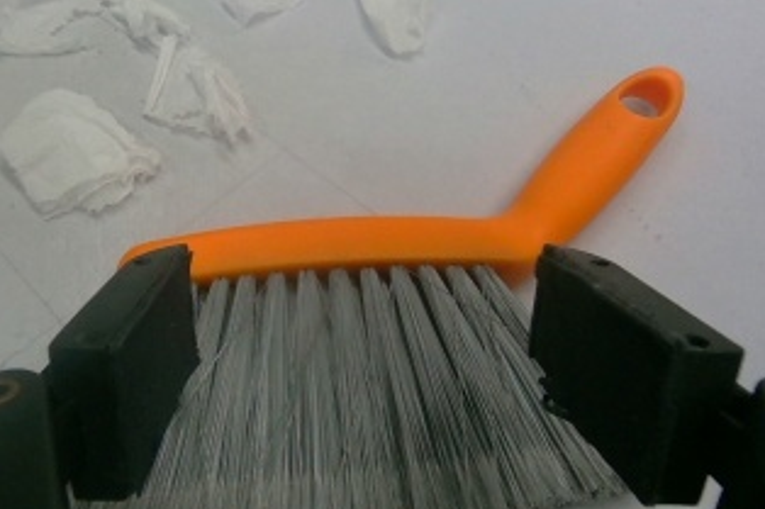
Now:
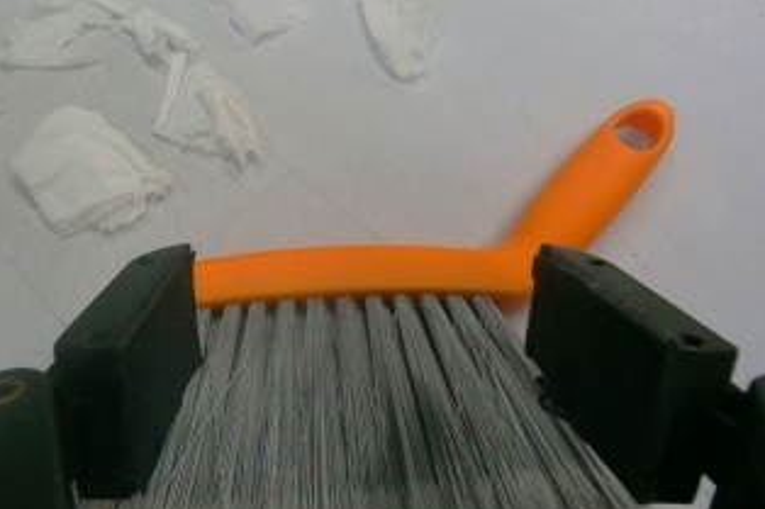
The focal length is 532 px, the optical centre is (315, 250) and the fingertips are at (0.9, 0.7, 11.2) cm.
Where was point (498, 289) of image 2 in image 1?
[500, 258]
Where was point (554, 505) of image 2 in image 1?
[564, 482]
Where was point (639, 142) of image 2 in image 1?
[647, 110]
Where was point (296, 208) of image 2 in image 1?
[289, 185]
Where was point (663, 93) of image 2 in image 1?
[671, 62]
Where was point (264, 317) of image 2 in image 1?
[253, 291]
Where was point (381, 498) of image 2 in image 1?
[378, 476]
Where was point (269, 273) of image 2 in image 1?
[260, 247]
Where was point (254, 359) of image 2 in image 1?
[242, 334]
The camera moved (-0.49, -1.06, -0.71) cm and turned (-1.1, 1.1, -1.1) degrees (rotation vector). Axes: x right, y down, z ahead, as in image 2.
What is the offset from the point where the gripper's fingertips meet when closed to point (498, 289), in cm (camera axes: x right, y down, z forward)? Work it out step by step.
Same point in image 1: (500, 258)
Lens distortion: small
With the camera's turn undone = (500, 258) rotated by (1.1, -1.1, 1.1) degrees = (489, 251)
Shift in y = 251 - 289 = -38 px
Pixels from centre = 251 - 250 = 1 px
Depth = (focal length · move down - pixels from centre · move ahead) / shift = (532 · (-1.06) - 1 · (-0.71)) / (-38) = (-563.92 - (-0.71)) / (-38) = -563.21 / (-38) = 14.8 cm
Right of the camera = (x - centre x) · depth / focal length = (498 - 315) · 14.8 / 532 = 5.1 cm
Down from the camera = (y - centre y) · depth / focal length = (289 - 250) · 14.8 / 532 = 1.1 cm
Offset = (right, down, depth) - fingertips = (5.1, 1.1, 14.8) - (0.9, 0.7, 11.2) = (4.2, 0.4, 3.6) cm
Would closing now pinch that exact spot? no
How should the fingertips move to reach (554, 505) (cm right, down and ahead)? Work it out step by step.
Same point in image 1: (564, 482)
Lens distortion: small
With the camera's turn undone = (564, 482) rotated by (1.1, -1.1, 1.1) degrees = (545, 473)
Shift in y = 473 - 505 = -32 px
Pixels from centre = 473 - 250 = 223 px
Depth = (focal length · move down - pixels from centre · move ahead) / shift = (532 · (-1.06) - 223 · (-0.71)) / (-32) = (-563.92 - (-158.33)) / (-32) = -405.59 / (-32) = 12.7 cm
Right of the camera = (x - centre x) · depth / focal length = (554 - 315) · 12.7 / 532 = 5.7 cm
Down from the camera = (y - centre y) · depth / focal length = (505 - 250) · 12.7 / 532 = 6.1 cm
Offset = (right, down, depth) - fingertips = (5.7, 6.1, 12.7) - (0.9, 0.7, 11.2) = (4.8, 5.4, 1.5) cm
Would closing now pinch that exact spot? no
